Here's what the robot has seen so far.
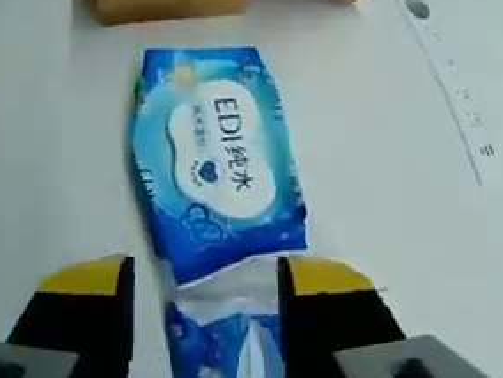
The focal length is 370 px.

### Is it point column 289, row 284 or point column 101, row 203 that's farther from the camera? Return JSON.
{"estimate": "point column 101, row 203"}

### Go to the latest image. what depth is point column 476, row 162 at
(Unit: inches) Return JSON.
{"estimate_in": 15.1}

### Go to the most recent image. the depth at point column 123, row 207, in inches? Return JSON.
{"estimate_in": 11.5}

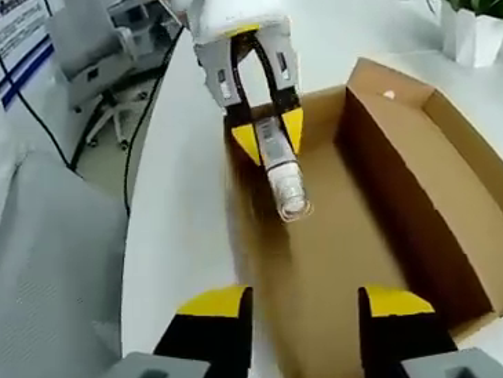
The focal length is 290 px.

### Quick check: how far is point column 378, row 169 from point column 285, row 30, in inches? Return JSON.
{"estimate_in": 7.1}

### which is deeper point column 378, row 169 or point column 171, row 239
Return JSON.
{"estimate": "point column 171, row 239"}

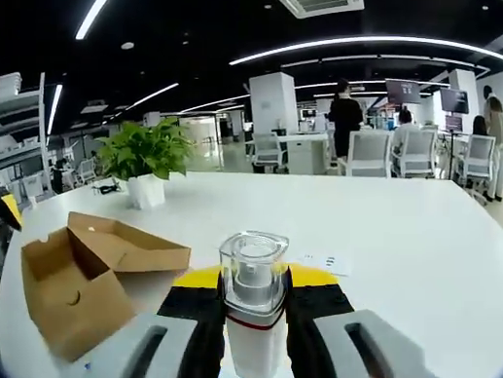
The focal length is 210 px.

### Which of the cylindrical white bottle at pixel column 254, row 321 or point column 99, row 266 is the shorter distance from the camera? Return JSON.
{"estimate": "cylindrical white bottle at pixel column 254, row 321"}

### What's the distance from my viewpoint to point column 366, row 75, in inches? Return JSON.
{"estimate_in": 180.0}

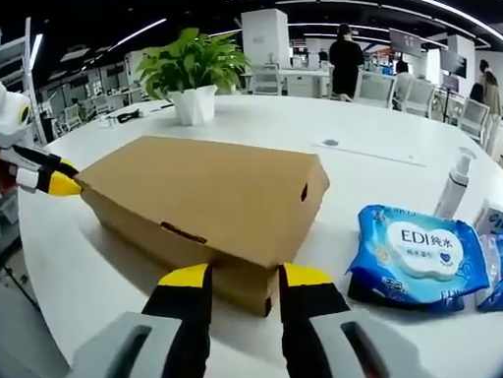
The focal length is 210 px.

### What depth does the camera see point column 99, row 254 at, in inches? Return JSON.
{"estimate_in": 8.8}

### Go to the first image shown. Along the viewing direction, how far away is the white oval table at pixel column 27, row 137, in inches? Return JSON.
{"estimate_in": 11.2}

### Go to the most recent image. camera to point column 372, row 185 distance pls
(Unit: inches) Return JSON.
{"estimate_in": 12.5}

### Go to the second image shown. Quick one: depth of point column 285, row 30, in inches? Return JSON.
{"estimate_in": 9.0}

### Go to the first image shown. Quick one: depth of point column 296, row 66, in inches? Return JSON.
{"estimate_in": 14.3}

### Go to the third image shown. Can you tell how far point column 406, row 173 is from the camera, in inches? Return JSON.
{"estimate_in": 72.6}

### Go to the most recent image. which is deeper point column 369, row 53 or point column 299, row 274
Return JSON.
{"estimate": "point column 369, row 53"}

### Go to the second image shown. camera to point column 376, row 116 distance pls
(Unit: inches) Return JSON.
{"estimate_in": 11.3}

